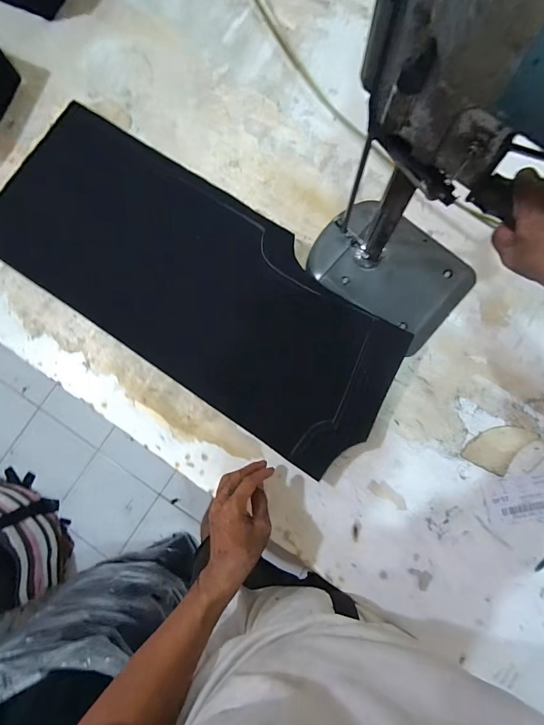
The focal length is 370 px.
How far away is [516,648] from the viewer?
51.0 centimetres

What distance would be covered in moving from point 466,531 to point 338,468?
0.709 ft

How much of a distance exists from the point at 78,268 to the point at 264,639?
0.626 metres

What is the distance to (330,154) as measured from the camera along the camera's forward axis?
26.91 inches

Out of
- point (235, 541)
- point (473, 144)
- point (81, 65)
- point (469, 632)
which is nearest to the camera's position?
point (473, 144)

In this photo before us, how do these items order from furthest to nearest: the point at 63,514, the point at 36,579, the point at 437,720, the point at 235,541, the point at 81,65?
the point at 63,514
the point at 36,579
the point at 81,65
the point at 235,541
the point at 437,720

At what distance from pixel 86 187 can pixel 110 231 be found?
0.079 metres

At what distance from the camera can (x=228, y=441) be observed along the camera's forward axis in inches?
23.32

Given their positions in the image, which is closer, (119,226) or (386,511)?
(386,511)

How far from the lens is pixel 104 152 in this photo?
0.643 m

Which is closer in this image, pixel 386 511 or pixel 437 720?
pixel 437 720

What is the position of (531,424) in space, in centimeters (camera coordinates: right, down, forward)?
(41.1, 10.2, 57.3)

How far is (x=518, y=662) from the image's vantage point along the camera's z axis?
0.508m

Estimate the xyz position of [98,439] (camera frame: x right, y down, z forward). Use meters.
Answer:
(-0.687, 0.315, 1.439)

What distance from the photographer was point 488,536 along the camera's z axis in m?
0.545

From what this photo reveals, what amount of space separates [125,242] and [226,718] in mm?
633

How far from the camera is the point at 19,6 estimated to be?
0.774 meters

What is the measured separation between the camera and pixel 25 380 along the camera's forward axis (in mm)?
1491

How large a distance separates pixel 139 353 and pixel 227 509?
1.030 feet

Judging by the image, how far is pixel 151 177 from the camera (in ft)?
2.062

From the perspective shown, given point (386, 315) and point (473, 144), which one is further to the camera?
point (386, 315)

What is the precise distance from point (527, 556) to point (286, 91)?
0.887m

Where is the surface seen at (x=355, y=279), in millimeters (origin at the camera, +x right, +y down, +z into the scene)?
(141, -136, 628)
